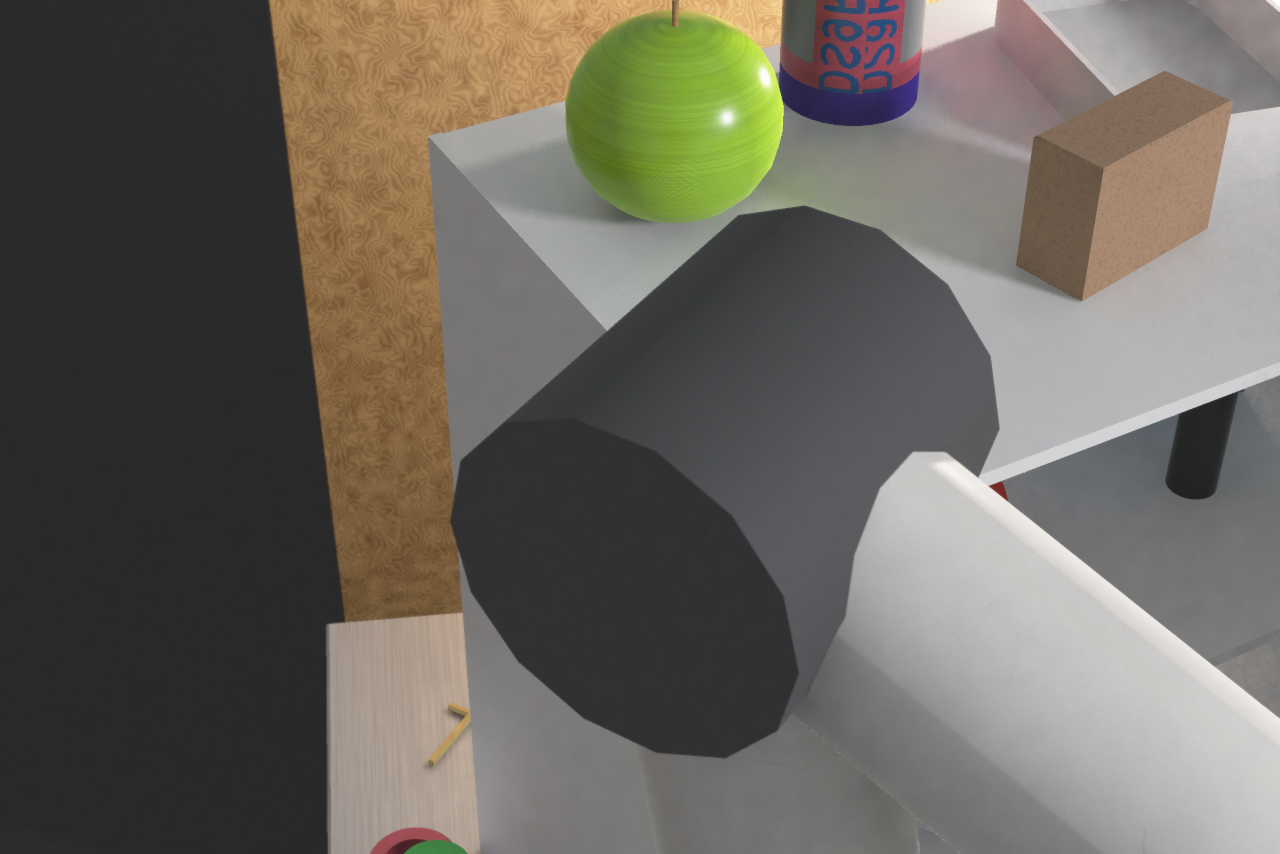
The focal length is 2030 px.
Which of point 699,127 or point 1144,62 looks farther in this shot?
point 1144,62

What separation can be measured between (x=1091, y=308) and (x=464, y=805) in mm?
536

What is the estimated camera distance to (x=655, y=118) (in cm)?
72.9

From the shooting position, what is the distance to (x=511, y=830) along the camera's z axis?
103.7cm

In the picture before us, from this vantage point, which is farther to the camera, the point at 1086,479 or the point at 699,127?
the point at 1086,479

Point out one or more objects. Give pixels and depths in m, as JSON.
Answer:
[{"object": "hex key", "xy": [453, 734], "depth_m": 1.165}]

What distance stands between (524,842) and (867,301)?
0.566 meters

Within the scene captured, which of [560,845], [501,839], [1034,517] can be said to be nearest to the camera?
[1034,517]

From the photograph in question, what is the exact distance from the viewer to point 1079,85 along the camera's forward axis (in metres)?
0.824

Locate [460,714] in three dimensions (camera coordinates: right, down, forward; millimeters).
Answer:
(-104, 167, 1182)

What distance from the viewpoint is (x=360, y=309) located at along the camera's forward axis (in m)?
1.466

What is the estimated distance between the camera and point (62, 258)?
2.795 meters

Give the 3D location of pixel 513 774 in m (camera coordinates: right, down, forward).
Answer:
(-0.062, 0.171, 1.003)

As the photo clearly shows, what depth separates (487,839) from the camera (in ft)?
3.561

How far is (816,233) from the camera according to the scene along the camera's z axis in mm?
541

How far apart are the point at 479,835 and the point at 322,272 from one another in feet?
1.630

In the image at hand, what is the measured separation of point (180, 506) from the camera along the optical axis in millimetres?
2384

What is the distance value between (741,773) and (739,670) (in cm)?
6.4
